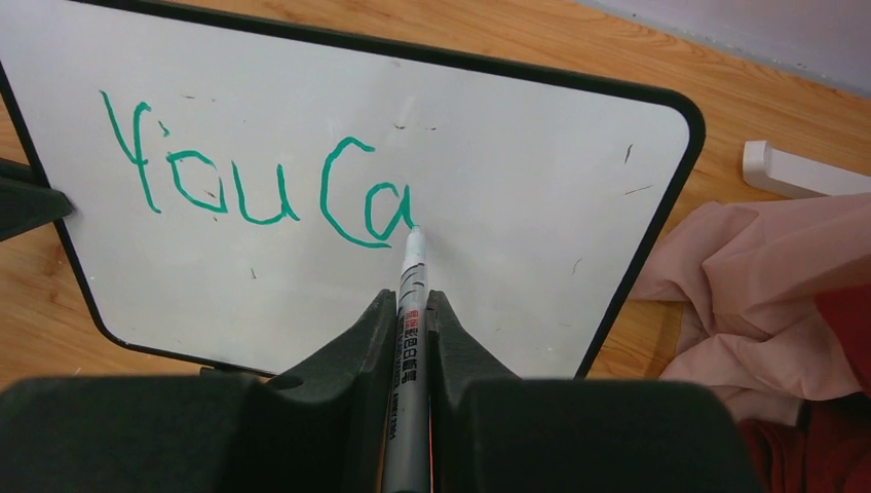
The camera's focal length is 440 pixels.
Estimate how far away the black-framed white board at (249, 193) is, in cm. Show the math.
True span: about 29.6 cm
Opposite edges: (29, 158), (643, 258)
Span in pixels = sqrt((643 - 29)^2 + (258 - 158)^2) = 622 px
Distance = focal length * true span / span in pixels = 440 * 29.6 / 622 = 20.9 cm
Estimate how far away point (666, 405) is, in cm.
3.3
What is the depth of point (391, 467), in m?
0.081
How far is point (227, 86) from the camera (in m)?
0.180
